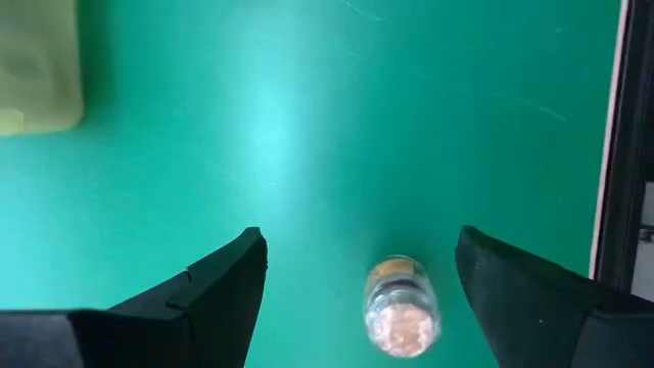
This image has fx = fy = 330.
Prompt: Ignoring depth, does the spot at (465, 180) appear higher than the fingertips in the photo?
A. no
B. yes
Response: B

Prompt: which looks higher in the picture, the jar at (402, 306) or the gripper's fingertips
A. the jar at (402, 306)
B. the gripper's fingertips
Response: B

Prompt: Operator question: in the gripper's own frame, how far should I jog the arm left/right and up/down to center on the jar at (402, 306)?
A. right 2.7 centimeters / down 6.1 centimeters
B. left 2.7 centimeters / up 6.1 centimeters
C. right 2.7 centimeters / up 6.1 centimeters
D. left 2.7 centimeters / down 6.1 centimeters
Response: A

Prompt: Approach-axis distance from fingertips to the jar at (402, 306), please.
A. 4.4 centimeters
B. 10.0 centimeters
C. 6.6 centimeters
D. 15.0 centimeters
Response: A

